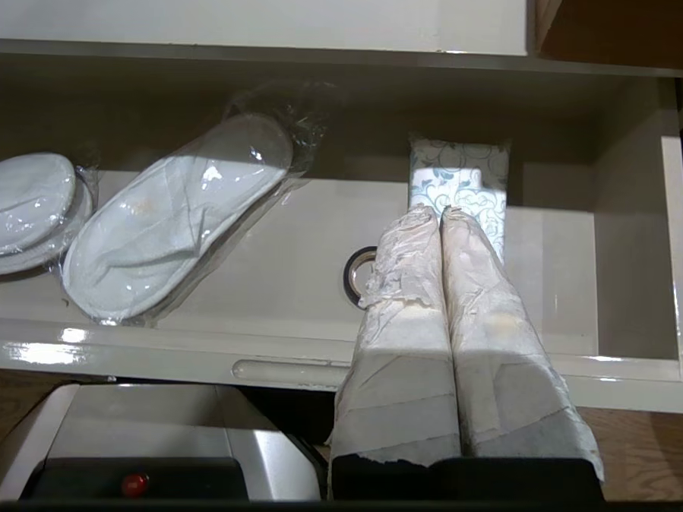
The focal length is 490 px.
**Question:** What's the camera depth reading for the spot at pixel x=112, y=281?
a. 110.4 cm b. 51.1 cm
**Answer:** b

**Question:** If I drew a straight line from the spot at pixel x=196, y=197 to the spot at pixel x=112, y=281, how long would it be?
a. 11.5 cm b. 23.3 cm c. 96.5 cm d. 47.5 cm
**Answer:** a

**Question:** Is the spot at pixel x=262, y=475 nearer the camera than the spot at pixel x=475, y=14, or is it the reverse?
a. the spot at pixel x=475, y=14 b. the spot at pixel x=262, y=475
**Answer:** a

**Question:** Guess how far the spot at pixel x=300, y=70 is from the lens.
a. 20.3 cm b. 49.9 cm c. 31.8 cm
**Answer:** b

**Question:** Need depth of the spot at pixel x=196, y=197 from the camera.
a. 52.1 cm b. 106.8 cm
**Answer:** a

